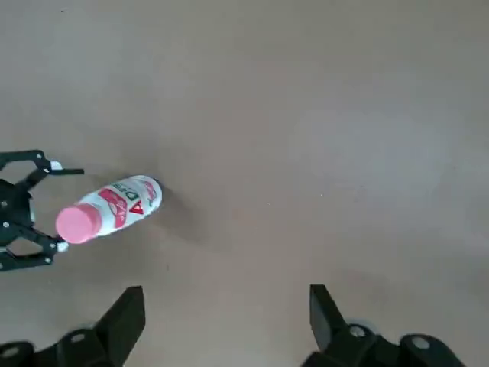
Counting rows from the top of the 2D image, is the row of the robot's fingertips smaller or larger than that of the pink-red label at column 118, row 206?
larger

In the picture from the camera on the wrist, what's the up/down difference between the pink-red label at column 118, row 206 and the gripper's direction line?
up 8mm

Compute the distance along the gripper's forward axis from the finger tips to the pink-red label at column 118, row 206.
approximately 189mm

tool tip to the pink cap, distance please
approximately 217mm

